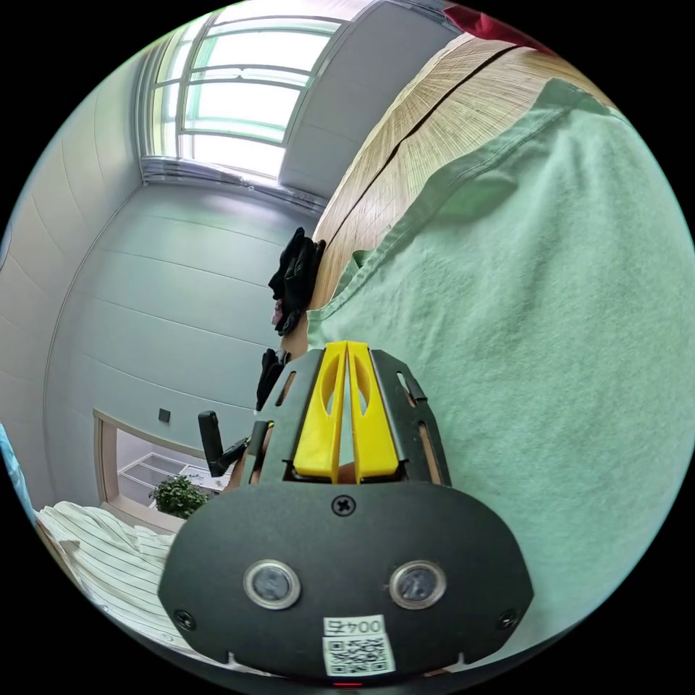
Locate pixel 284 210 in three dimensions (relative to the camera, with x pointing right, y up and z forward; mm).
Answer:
(-863, 1951, 2247)

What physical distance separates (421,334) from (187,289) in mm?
2484

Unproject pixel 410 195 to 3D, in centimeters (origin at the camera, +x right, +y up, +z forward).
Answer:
(10.8, 27.0, 26.9)

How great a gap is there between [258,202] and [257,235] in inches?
23.63

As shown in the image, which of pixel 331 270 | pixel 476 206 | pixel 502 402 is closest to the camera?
pixel 502 402

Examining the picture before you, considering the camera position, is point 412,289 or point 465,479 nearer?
point 465,479

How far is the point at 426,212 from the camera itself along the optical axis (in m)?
0.19

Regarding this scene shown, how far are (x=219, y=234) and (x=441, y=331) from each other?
2.78 meters

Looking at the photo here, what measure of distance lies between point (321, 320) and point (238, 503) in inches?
19.24

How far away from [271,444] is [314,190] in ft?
9.74

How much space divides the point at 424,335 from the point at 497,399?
0.09 metres

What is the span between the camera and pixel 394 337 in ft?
0.73

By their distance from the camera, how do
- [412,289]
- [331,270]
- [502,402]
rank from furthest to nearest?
[331,270] > [412,289] > [502,402]

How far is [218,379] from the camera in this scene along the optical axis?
1.84 meters

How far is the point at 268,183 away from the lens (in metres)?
1.94

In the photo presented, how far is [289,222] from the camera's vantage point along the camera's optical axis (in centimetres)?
226.6

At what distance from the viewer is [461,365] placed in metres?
0.13

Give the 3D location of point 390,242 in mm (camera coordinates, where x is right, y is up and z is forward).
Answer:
(63, 161, 263)

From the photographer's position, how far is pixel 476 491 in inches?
3.58

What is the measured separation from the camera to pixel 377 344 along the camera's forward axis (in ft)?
0.84

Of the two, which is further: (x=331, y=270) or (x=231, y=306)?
(x=231, y=306)

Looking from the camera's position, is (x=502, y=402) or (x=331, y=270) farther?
(x=331, y=270)

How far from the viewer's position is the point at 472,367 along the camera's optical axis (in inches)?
4.92
